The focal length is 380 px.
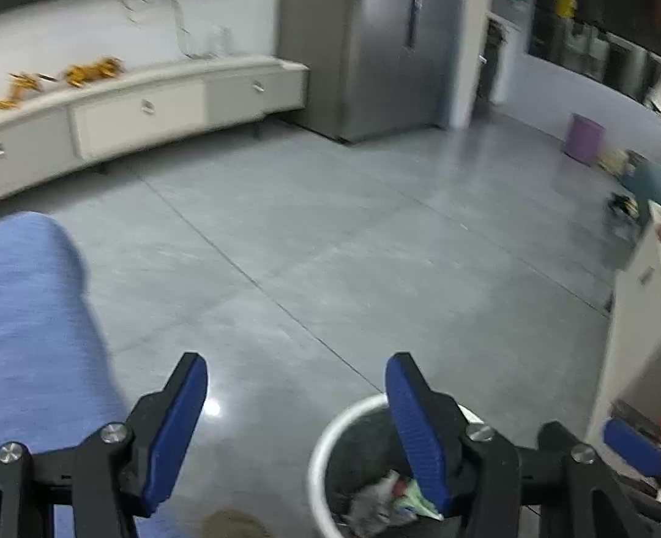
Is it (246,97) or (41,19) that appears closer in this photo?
(41,19)

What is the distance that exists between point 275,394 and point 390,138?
171.1cm

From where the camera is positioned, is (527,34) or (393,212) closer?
(393,212)

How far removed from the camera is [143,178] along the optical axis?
4.539ft

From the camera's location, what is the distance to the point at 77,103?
3.486 ft

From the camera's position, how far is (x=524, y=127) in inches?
120.12

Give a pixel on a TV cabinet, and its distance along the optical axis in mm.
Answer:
(107, 123), 1203 mm

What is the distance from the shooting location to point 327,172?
1.57 meters

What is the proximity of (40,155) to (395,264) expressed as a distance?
1.34 m

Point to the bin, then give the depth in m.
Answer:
(321, 461), 0.382 m

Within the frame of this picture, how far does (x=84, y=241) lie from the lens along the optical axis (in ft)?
3.37

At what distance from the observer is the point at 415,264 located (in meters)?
1.15

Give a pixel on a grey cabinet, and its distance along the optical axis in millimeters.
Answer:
(364,0), 1388 millimeters

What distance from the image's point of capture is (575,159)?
2561mm

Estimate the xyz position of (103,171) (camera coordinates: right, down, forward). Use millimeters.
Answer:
(-993, -428, 1400)

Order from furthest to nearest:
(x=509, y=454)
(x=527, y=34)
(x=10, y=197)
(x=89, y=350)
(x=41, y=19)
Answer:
(x=527, y=34), (x=10, y=197), (x=41, y=19), (x=89, y=350), (x=509, y=454)

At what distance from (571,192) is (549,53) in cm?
184.2

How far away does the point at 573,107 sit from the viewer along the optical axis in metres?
2.73

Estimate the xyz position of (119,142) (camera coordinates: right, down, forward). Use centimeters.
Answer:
(-84.7, -51.4, 128.9)

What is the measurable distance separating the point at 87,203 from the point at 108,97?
1.388 feet
